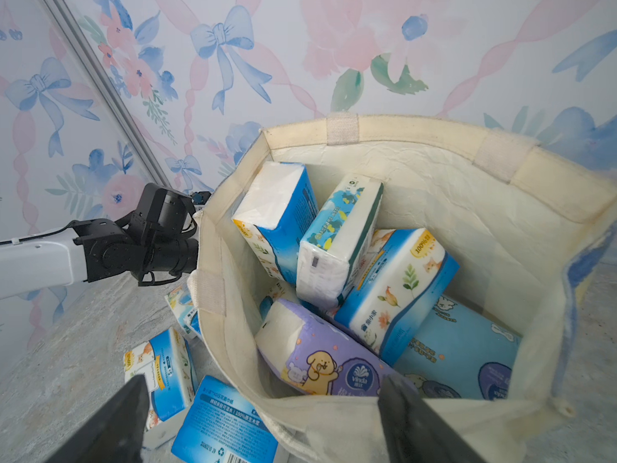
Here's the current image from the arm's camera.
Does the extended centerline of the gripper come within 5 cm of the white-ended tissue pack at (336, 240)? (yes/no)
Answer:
No.
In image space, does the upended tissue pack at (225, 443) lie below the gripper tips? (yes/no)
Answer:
Yes.
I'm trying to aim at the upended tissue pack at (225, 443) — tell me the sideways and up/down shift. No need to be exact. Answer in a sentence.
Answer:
To point right at the upended tissue pack at (225, 443), I need to shift 6 cm left and 28 cm down.
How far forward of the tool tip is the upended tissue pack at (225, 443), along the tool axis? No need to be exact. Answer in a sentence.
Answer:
The axial distance from the jaws to the upended tissue pack at (225, 443) is 14 cm.
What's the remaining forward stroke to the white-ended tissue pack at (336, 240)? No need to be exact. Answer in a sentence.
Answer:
The forward distance from the fingertips along the approach axis to the white-ended tissue pack at (336, 240) is 19 cm.
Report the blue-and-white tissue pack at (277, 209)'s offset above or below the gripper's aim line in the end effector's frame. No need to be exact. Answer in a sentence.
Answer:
The up/down offset of the blue-and-white tissue pack at (277, 209) from the tool axis, in the gripper frame, is 3 cm down.
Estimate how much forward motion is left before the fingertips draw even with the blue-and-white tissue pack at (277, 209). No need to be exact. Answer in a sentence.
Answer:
To be level with the blue-and-white tissue pack at (277, 209), the gripper must still advance 23 cm.
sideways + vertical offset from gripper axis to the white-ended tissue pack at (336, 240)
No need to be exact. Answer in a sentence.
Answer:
The sideways and vertical offset from the gripper's axis to the white-ended tissue pack at (336, 240) is 7 cm right and 5 cm down.
